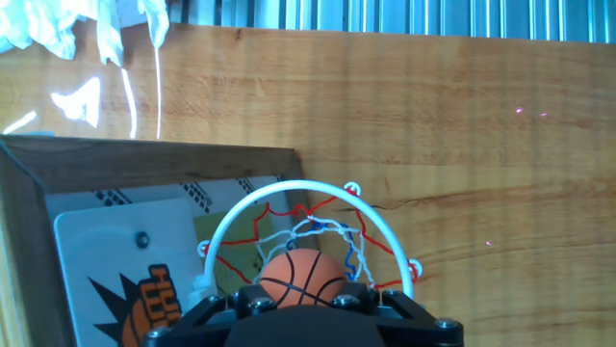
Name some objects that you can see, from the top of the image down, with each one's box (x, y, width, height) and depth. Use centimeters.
wooden box: [0, 136, 301, 211], 19.9 cm
white basketball hoop: [192, 180, 231, 124], 30.7 cm

